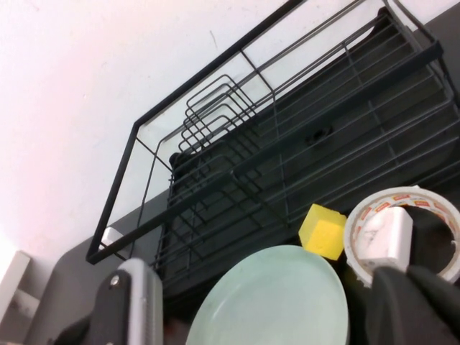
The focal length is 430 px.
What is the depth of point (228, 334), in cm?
46.2
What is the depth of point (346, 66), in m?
0.650
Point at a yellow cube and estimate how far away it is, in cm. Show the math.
Location: (321, 229)
Endpoints: (316, 253), (331, 210)
Apparent size = √((331 - 316)² + (253 - 210)²) = 46 px
Actual size ≈ 4.8 cm
Distance from the camera = focal length × actual size / apparent size = 430 × 4.8 / 46 = 44.9 cm
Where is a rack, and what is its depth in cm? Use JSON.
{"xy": [353, 122], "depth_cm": 55.2}
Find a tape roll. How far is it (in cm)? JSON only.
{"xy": [417, 197], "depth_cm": 39.6}
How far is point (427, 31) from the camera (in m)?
0.369
